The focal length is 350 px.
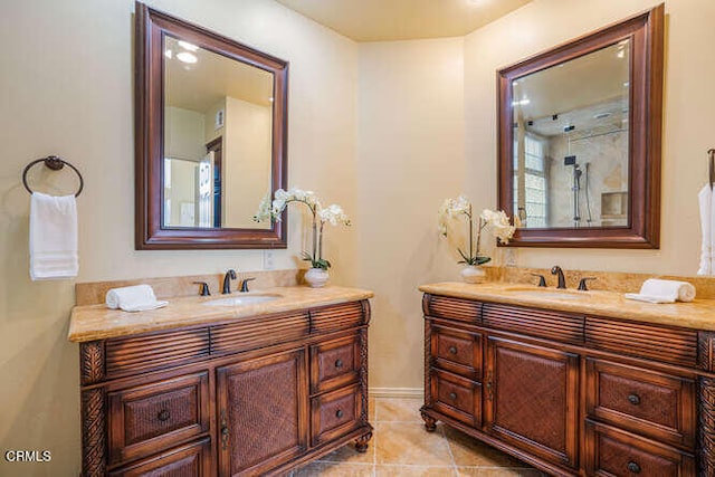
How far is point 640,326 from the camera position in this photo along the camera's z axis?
142 cm

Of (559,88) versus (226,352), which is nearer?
(226,352)

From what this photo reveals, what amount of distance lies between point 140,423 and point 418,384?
1977mm

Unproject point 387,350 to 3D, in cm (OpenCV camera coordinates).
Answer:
(23, 88, 277)

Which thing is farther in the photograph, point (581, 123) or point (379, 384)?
point (379, 384)

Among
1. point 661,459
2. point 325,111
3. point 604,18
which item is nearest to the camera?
point 661,459

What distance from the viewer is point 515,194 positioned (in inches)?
94.2

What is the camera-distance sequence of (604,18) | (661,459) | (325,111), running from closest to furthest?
(661,459) < (604,18) < (325,111)

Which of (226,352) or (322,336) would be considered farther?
(322,336)

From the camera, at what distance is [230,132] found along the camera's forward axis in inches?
82.3

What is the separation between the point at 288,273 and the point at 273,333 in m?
0.71

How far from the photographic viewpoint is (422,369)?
2.73m

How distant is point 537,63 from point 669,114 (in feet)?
2.71

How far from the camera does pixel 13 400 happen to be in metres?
1.48

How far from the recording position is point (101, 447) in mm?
1192

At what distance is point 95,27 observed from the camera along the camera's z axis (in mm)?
1644

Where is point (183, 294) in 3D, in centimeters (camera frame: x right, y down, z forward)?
(-93, 30, 187)

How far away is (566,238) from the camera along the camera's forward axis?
213 cm

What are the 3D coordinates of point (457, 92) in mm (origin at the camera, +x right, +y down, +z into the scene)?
(768, -1125, 2703)

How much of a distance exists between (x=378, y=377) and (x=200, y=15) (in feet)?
8.82

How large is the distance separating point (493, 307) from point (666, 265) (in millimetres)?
873

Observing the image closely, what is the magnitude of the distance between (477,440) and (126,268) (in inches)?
88.1

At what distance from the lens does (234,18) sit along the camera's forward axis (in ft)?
6.87
